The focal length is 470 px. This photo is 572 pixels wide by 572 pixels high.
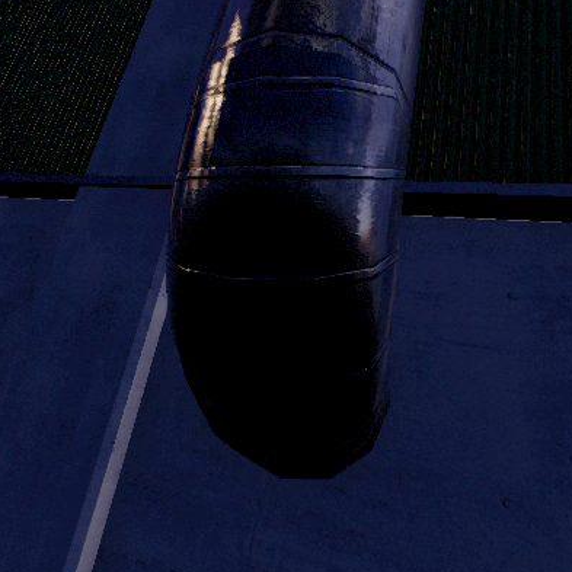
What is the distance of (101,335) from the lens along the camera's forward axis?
2943mm

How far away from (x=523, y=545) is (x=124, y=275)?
261 centimetres

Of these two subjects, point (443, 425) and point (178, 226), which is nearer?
point (178, 226)

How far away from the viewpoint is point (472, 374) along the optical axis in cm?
262

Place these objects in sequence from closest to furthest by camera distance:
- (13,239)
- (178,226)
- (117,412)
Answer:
(178,226) → (117,412) → (13,239)

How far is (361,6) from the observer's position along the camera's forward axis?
5.91 ft

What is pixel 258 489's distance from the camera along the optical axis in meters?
2.63

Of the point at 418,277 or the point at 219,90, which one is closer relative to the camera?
the point at 219,90

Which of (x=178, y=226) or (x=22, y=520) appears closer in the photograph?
(x=178, y=226)

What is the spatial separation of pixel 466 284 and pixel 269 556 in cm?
182

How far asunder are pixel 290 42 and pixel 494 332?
6.10ft

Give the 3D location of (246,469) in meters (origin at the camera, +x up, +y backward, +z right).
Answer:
(-1.03, -2.68, -0.24)

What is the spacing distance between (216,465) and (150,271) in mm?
1278

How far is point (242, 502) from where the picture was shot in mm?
2620

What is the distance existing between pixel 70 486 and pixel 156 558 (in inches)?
24.8

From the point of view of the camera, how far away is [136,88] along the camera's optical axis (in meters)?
3.73

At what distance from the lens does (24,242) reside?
3.67 metres

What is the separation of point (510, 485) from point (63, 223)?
3.47 metres

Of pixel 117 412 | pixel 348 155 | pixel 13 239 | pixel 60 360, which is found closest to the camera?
pixel 348 155

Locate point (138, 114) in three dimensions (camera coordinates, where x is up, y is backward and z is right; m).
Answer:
(1.40, -3.61, -1.21)

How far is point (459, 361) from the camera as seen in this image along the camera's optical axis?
8.73ft

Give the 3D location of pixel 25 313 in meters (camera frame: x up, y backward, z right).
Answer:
(-0.21, -3.40, -2.03)

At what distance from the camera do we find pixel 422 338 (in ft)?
8.99
